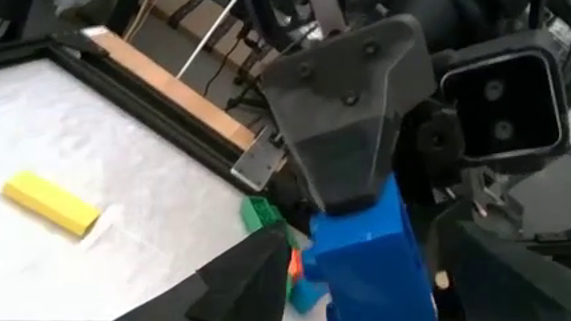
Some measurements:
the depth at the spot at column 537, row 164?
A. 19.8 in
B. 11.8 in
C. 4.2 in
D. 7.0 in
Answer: D
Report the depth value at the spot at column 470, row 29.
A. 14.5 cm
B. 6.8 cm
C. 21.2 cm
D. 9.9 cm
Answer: C
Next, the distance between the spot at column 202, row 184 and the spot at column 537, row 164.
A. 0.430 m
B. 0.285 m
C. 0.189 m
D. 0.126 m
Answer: A
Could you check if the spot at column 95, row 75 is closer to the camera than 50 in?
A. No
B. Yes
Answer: B
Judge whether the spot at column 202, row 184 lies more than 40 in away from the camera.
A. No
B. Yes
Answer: A
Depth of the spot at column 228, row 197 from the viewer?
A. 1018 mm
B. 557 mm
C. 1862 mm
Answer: B
